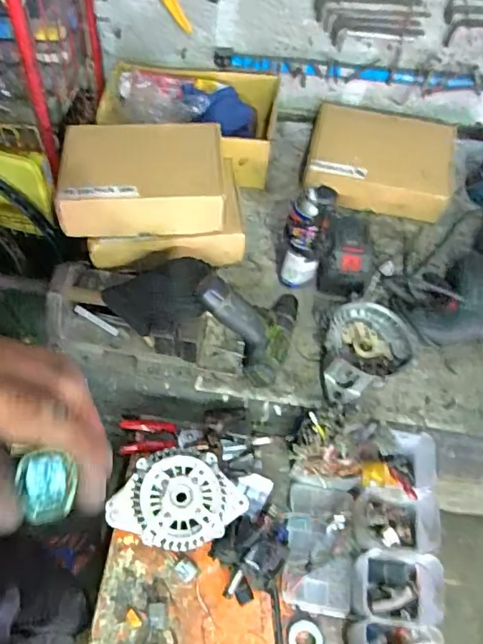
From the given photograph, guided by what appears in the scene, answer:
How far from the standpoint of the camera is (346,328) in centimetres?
91.0

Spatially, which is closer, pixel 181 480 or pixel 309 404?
pixel 181 480

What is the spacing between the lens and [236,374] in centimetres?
88.3

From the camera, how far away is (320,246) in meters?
0.86

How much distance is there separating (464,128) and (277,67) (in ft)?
1.42

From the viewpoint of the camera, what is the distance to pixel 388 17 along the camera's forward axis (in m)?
1.04

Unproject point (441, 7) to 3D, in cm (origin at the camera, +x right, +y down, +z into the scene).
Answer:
(35.4, -55.8, 101.3)

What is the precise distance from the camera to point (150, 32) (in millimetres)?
1108

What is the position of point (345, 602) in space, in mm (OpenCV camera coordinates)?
(152, 413, 766)

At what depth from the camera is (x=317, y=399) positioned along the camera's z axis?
0.88 metres

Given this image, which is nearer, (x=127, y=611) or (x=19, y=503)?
(x=19, y=503)

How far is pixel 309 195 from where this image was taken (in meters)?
0.82

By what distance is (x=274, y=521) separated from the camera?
30.86 inches

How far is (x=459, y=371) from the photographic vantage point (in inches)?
36.68

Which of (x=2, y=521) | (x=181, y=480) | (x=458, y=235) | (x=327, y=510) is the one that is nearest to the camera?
(x=2, y=521)

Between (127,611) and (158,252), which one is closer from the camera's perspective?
(127,611)

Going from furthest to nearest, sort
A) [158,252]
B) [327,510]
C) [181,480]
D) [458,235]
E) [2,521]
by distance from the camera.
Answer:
[458,235]
[158,252]
[327,510]
[181,480]
[2,521]

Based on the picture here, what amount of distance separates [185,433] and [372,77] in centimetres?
80.5

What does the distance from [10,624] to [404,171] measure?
3.502ft

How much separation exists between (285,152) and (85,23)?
0.50 m

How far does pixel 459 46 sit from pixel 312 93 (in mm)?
283

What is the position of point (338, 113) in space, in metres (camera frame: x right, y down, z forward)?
(0.207, -0.447, 1.196)

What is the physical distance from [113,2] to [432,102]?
673 mm
